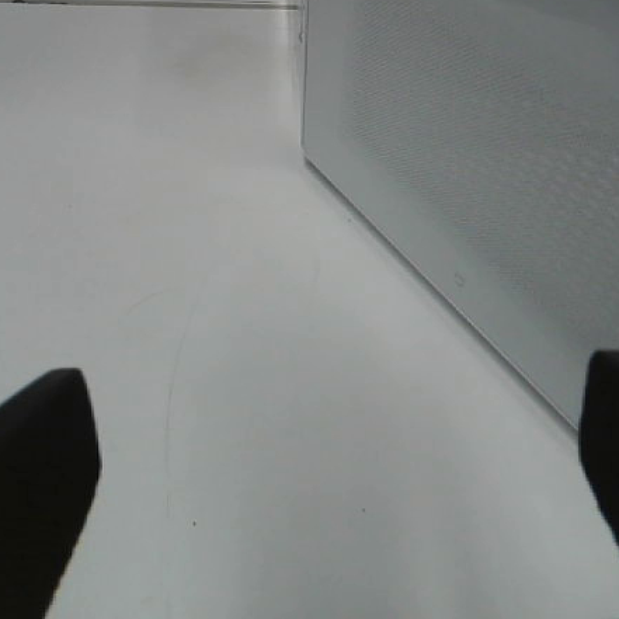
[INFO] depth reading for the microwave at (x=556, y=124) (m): 0.32
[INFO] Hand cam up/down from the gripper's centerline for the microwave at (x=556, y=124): up
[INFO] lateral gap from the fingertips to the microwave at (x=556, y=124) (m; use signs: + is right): 0.10
